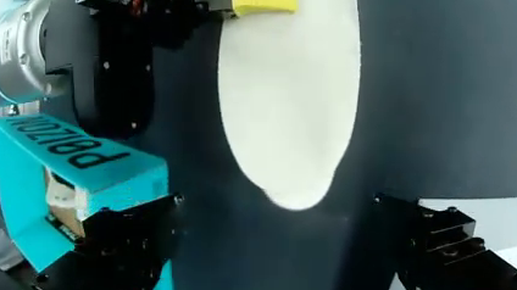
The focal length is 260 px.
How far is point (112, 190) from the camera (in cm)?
23.1
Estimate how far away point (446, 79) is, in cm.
27.8
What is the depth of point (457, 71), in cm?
27.4
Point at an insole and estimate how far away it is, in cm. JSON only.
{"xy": [288, 54], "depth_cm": 14.4}
